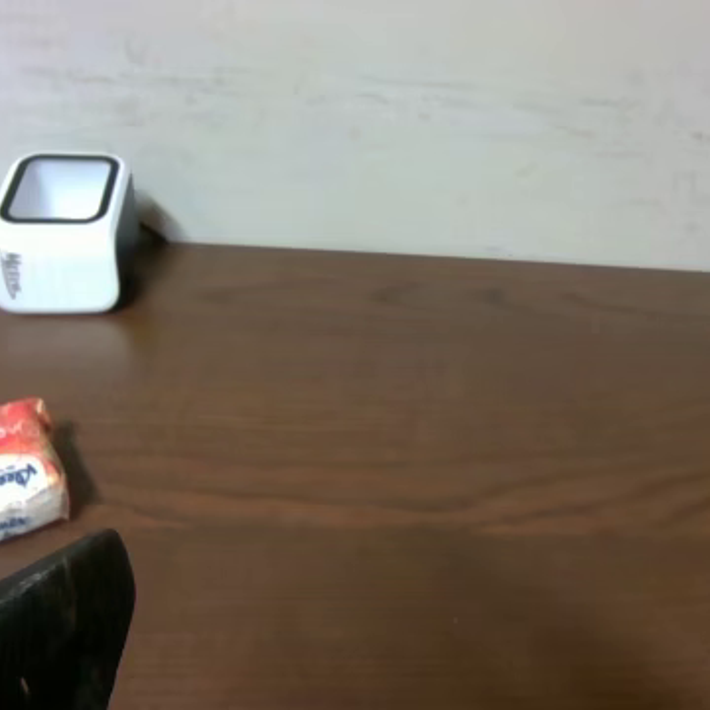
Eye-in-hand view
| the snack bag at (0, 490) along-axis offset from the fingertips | 16 centimetres. |
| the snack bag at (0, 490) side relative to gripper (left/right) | Left. |
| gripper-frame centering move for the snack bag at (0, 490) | 20 centimetres to the left; 10 centimetres down. |
